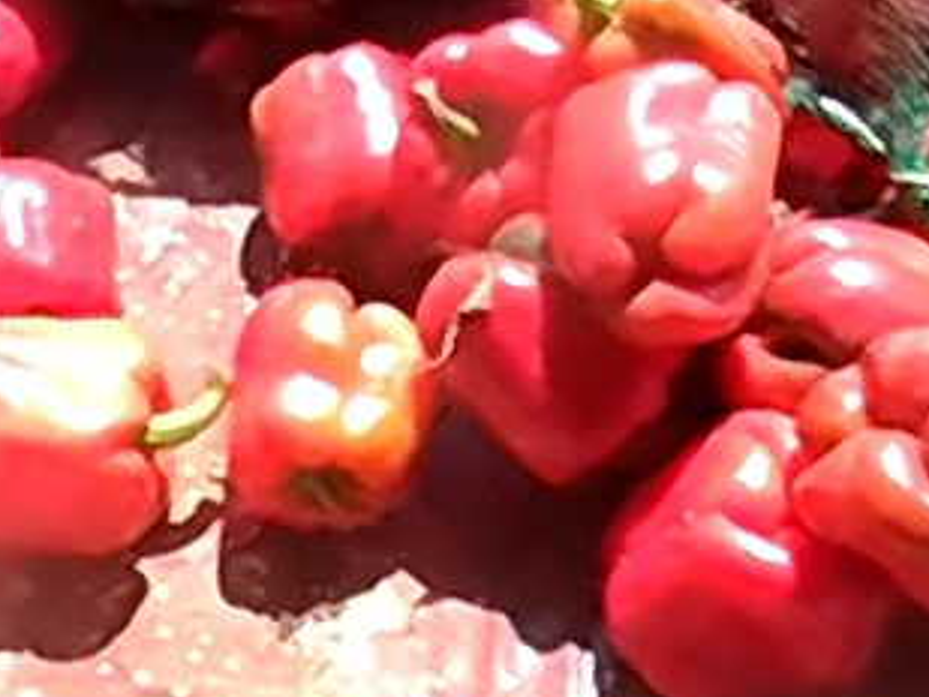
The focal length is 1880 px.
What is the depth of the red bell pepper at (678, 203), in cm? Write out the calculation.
Edge pixels: (666, 60), (666, 348)
Actual size ≈ 11.6 cm
Size in the image = 348 - 60 = 288 px
Depth = focal length * actual size / size in the image = 1880 * 11.6 / 288 = 75.7 cm
